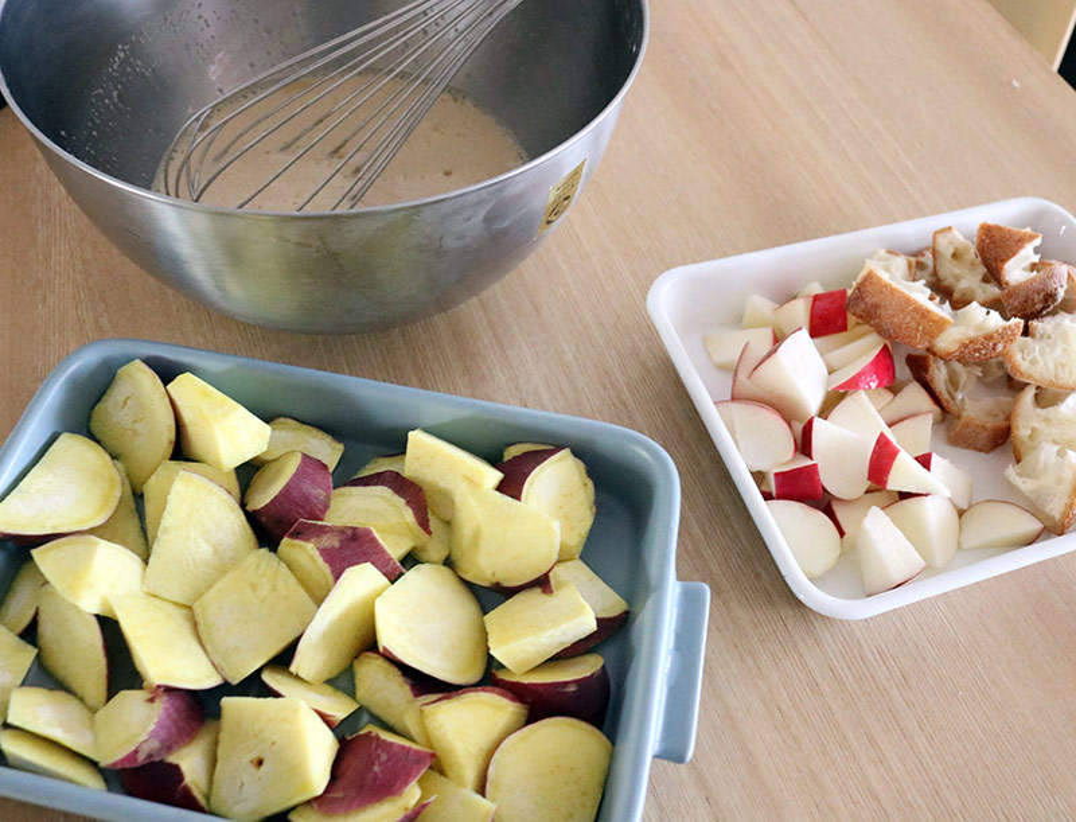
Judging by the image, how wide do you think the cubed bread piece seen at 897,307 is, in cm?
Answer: roughly 2.9cm
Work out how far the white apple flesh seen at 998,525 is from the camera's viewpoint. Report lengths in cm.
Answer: I'd say 56.8cm.
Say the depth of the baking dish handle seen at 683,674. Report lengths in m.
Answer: Depth: 0.491m.
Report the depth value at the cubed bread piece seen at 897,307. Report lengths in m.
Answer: Around 0.607m.
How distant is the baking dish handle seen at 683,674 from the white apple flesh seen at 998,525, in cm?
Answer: Just about 15.6cm.
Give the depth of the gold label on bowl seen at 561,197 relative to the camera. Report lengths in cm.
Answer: Roughly 54.2cm.
